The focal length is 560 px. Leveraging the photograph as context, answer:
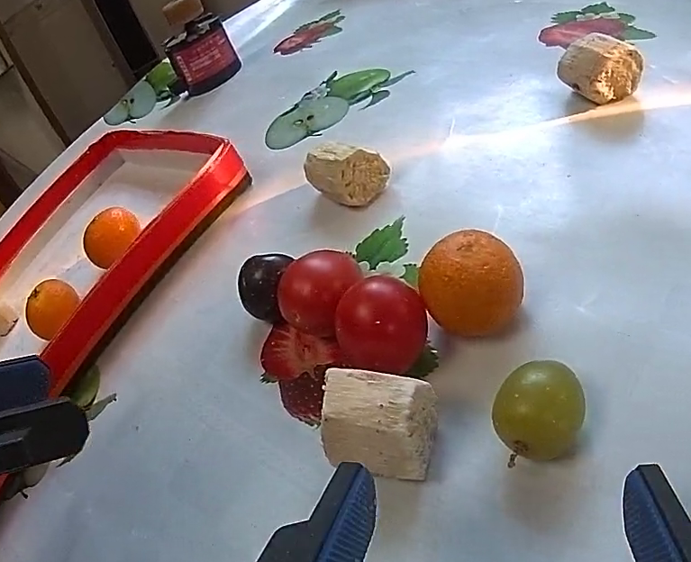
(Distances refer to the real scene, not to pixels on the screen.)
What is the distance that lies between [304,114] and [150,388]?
20.5 cm

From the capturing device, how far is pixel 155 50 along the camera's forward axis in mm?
1863

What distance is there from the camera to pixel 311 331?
200 mm

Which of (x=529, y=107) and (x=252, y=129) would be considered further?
(x=252, y=129)

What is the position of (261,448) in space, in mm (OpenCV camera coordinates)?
(-32, 58, 190)

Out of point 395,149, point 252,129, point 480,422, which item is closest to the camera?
point 480,422

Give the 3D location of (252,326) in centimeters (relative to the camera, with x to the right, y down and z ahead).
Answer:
(-4.0, 1.9, 23.5)

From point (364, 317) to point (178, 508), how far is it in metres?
0.10

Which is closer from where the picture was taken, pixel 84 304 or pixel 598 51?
pixel 598 51

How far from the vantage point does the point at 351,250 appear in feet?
0.79

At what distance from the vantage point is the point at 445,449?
0.16 m

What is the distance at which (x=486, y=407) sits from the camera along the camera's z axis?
164 millimetres

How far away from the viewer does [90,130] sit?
0.50 meters

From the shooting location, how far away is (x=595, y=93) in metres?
0.24

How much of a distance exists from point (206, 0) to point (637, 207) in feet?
7.46

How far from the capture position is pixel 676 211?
0.18 m

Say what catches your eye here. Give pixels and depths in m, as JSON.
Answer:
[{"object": "red-rimmed tray", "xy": [172, 235], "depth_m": 0.284}, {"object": "dark plum", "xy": [264, 285], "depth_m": 0.217}, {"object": "pale chunk", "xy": [379, 424], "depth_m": 0.147}, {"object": "green grape", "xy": [539, 411], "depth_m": 0.135}]

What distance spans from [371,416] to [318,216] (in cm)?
14.0
